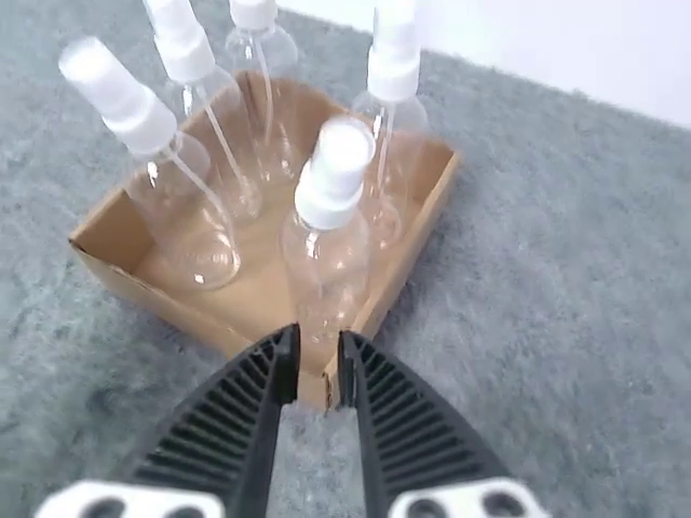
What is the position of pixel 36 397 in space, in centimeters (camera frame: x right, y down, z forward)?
(-17.0, 7.3, 25.9)

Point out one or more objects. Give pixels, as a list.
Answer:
- box (117, 259)

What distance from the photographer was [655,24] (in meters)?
0.322

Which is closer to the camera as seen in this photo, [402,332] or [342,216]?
[342,216]

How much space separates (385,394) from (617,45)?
0.350 meters

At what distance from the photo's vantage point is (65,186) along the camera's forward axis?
33.9cm

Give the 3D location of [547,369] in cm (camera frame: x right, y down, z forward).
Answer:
(10.9, 6.3, 27.8)

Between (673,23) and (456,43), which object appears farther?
(456,43)

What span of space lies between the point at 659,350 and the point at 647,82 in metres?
0.199

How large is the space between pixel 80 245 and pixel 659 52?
38.7 cm

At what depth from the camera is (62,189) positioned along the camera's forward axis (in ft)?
1.109

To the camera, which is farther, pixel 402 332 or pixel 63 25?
pixel 63 25

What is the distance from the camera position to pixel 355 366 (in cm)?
11.4

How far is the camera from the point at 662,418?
0.869 feet

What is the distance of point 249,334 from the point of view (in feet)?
0.931

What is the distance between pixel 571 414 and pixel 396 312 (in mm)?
110

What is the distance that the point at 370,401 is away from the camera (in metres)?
0.104

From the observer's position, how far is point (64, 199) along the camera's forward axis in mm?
333
